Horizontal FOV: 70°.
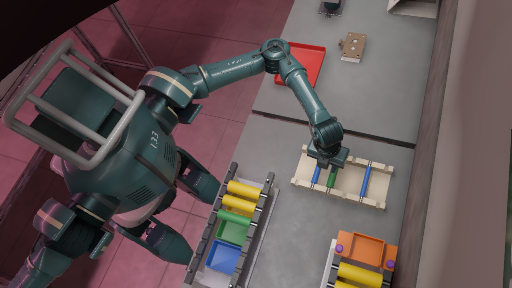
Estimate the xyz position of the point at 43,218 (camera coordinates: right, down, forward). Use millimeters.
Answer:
(-473, 166, 816)

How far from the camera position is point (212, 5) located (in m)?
2.95

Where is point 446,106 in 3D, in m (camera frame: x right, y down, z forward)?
(0.484, -0.095, 0.931)

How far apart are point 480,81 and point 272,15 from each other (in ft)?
7.59

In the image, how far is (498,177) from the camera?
47.4 centimetres

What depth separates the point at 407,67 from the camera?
138.1cm

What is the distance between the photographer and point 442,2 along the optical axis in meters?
1.48

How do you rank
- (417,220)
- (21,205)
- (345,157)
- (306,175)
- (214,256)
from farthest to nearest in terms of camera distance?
(21,205) > (306,175) > (214,256) > (345,157) > (417,220)

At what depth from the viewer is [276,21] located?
2760mm

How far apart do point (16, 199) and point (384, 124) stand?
84.62 inches

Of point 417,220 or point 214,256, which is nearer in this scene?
point 417,220

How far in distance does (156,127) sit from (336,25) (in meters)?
0.95

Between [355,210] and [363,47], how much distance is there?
0.66 m

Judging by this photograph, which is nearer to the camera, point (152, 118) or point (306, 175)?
point (152, 118)

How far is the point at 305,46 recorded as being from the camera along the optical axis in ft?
4.86

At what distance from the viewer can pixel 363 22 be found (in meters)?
1.52

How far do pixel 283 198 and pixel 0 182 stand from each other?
219.8 centimetres

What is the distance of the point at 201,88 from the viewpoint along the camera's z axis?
1.01 m

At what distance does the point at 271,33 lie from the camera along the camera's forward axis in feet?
8.90

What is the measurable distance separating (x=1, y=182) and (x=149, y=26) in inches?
61.16

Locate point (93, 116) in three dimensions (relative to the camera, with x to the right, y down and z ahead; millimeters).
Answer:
(-321, -54, 724)

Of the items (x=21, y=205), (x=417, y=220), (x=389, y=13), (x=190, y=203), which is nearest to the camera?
(x=417, y=220)

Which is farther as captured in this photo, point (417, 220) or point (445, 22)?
point (445, 22)
